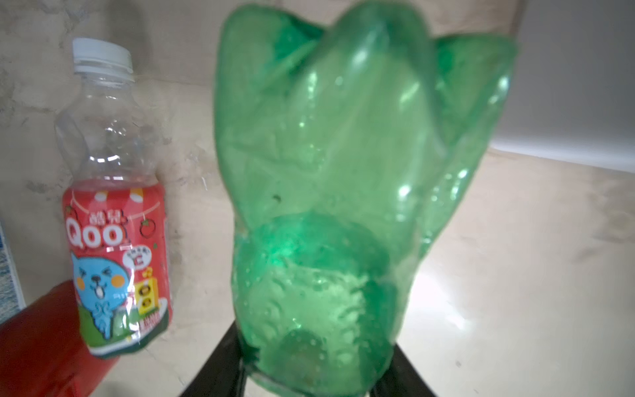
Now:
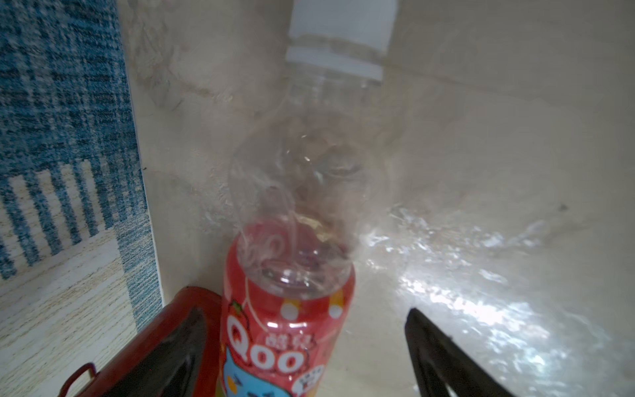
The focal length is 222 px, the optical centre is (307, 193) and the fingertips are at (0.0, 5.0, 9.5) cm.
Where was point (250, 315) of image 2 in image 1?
[76, 207]
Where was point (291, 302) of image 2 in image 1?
[101, 191]
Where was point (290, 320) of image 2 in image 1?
[102, 201]
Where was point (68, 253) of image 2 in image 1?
out of view
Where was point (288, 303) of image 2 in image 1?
[99, 192]
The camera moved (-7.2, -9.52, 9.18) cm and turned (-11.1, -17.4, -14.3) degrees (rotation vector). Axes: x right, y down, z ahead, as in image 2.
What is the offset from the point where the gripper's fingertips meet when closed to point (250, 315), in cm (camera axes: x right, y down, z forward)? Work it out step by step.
Match in image 1: (76, 207)
Lens distortion: small
With the camera's turn undone = (76, 207) rotated by (11.1, 17.4, 14.3) degrees = (189, 126)
Disparity in y = 126 - 315 = -189 px
Pixels from centre = 126 - 193 = -67 px
Depth = (focal length * move down - pixels from centre * move ahead) / disparity = (222 * (-9.52) - (-67) * 9.18) / (-189) = (-2113.44 - (-615.06)) / (-189) = -1498.38 / (-189) = 7.9 cm
Right of the camera ≈ -2.0 cm
Down from the camera ≈ 4.1 cm
From the fingertips = (right, down, depth) - fingertips = (-2.0, 4.1, 7.9) - (0.0, 5.0, 9.5) = (-2.0, -0.9, -1.6) cm
Between the fingers? maybe
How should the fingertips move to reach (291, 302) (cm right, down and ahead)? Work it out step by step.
Match in image 1: (101, 191)
Lens distortion: small
With the camera's turn undone = (101, 191) rotated by (11.1, 17.4, 14.3) degrees = (206, 116)
Disparity in y = 116 - 302 = -186 px
Pixels from centre = 116 - 193 = -77 px
Depth = (focal length * move down - pixels from centre * move ahead) / disparity = (222 * (-9.52) - (-77) * 9.18) / (-186) = (-2113.44 - (-706.86)) / (-186) = -1406.58 / (-186) = 7.6 cm
Right of the camera ≈ -0.5 cm
Down from the camera ≈ 3.5 cm
From the fingertips = (right, down, depth) - fingertips = (-0.5, 3.5, 7.6) - (0.0, 5.0, 9.5) = (-0.5, -1.5, -1.9) cm
Between the fingers? no
